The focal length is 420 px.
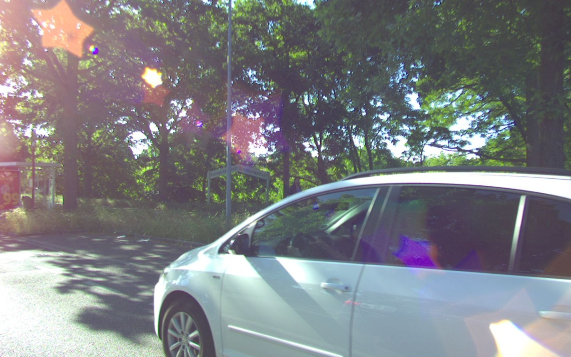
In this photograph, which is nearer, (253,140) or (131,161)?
(253,140)

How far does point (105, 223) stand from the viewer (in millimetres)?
13093

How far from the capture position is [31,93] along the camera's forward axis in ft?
95.9

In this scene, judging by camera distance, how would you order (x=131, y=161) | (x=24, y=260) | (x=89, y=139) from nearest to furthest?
(x=24, y=260) → (x=89, y=139) → (x=131, y=161)

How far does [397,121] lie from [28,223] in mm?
21347

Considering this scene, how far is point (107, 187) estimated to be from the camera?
3259 cm

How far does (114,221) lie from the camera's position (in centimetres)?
1299

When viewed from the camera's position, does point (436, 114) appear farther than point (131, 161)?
No

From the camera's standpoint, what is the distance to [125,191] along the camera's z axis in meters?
35.2

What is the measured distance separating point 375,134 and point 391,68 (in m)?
22.5

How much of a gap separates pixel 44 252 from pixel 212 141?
34.7 feet

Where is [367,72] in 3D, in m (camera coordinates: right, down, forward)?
(1.08, -1.34, 5.44)

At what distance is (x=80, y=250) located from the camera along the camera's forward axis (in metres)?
9.76

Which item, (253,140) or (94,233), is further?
(253,140)

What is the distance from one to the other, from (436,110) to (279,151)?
35.2 ft

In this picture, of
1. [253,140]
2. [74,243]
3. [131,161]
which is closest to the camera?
[74,243]

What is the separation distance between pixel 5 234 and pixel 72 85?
17.5 ft

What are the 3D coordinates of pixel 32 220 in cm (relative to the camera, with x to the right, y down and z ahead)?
(-793, 128, 1290)

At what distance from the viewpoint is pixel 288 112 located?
14781mm

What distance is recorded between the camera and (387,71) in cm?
476

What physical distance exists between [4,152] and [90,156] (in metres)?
37.9

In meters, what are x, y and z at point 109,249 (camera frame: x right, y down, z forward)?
(-4.28, 1.67, 10.05)

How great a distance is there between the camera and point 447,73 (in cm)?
841
